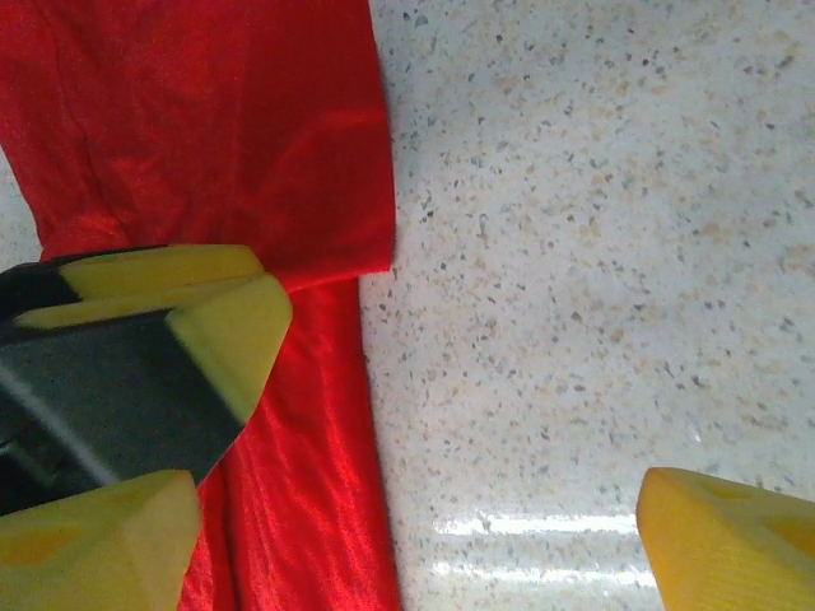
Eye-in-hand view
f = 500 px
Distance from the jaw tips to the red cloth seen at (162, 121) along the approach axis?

Roughly 19.8 centimeters ahead of the tips.

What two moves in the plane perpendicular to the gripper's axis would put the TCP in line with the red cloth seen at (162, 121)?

You'd move 12.7 centimeters left and 4.7 centimeters up.

